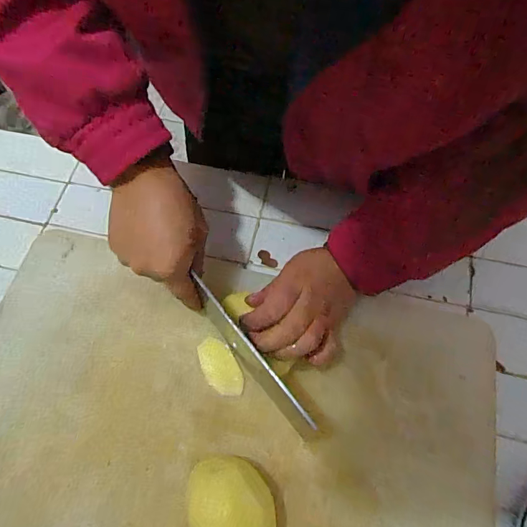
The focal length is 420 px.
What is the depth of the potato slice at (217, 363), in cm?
39.4
